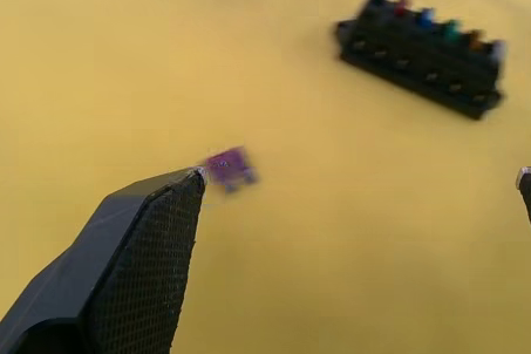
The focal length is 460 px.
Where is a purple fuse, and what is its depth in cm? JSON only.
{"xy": [229, 168], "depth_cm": 21.2}
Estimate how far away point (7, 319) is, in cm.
5.7
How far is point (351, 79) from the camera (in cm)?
28.5
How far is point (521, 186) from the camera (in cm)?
10.2
